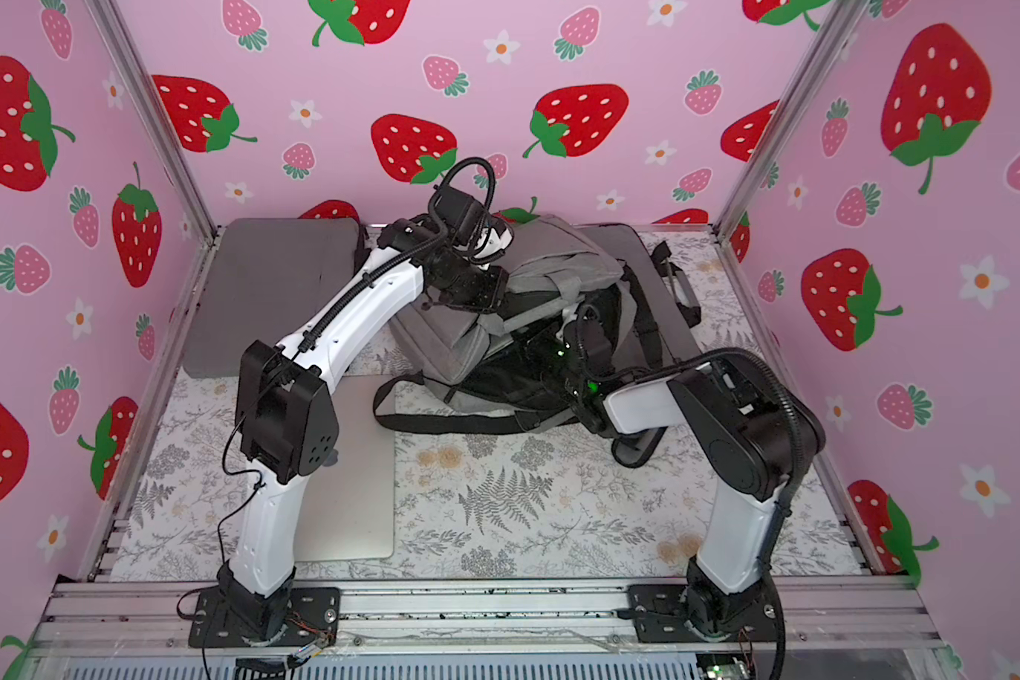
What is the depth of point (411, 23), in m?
0.923
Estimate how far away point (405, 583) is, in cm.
78.1
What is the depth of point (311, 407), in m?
0.500
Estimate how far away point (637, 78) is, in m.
1.014
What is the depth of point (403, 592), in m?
0.786
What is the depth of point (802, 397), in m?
1.024
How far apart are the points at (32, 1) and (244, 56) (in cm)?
30.0
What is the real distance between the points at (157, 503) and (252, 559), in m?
0.334
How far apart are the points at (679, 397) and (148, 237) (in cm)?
96.6
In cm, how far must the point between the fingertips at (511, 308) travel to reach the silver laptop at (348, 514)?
42.0
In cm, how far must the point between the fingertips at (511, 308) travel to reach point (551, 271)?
8.5
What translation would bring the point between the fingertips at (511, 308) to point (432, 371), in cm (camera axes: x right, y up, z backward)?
-12.4, -10.2, -2.1
